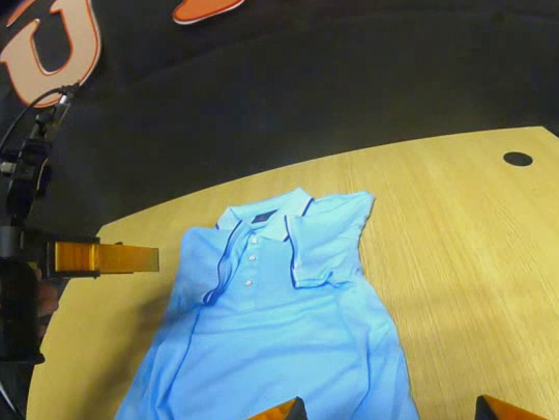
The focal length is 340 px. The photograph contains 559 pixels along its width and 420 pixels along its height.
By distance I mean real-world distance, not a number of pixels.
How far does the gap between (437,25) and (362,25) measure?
115mm

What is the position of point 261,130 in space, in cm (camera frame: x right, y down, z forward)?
(-4.1, -16.8, 60.9)

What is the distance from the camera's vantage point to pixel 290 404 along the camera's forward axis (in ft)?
0.404

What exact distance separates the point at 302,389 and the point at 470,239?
0.893 ft

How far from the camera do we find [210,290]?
1.328ft

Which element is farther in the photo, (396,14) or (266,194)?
(266,194)

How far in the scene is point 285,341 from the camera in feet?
1.034

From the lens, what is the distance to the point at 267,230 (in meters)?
0.482

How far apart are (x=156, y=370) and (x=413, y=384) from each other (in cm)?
29.2

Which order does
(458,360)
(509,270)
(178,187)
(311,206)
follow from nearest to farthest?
1. (458,360)
2. (509,270)
3. (311,206)
4. (178,187)

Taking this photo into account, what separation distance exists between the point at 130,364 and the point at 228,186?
44.2 centimetres

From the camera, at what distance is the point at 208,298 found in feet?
1.314

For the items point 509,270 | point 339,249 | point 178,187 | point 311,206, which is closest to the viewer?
point 509,270

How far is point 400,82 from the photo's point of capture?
50.5 cm

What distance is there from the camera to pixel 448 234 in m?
0.364

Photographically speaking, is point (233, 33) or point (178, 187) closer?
point (233, 33)

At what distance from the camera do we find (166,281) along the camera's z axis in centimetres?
49.8

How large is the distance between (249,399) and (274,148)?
1.649 ft

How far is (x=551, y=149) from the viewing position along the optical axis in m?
0.446

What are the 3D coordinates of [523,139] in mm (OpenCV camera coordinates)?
(448, -180, 503)

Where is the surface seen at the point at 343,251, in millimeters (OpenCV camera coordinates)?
(76, 56, 387)

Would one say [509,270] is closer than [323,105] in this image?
Yes

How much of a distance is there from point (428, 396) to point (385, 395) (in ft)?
0.120
